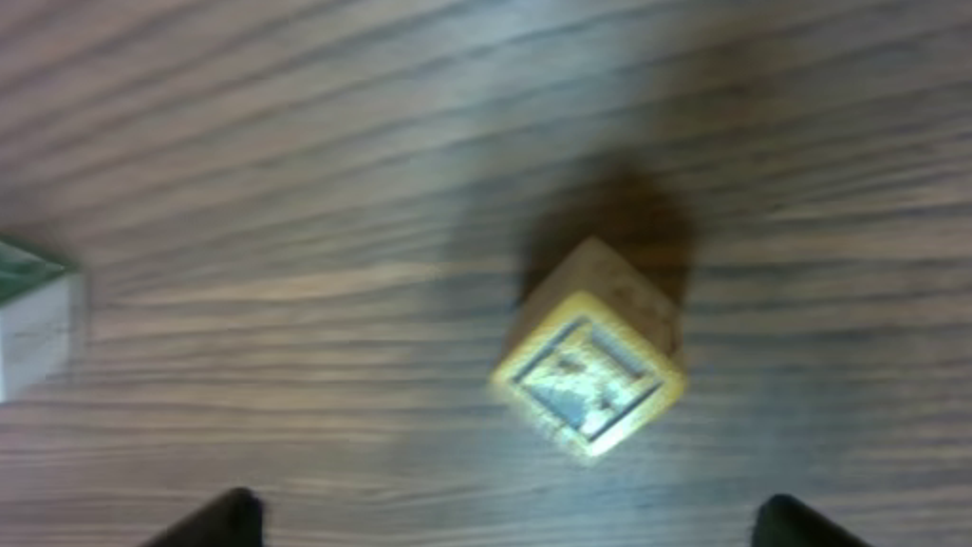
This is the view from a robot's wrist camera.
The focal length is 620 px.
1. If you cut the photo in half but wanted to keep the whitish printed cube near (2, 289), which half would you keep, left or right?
left
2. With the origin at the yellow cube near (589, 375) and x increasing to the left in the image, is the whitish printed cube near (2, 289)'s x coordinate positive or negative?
positive
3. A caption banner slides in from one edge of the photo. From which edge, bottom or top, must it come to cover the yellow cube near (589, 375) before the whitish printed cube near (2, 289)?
bottom
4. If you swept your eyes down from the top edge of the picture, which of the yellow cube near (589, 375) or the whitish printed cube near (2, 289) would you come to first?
the whitish printed cube
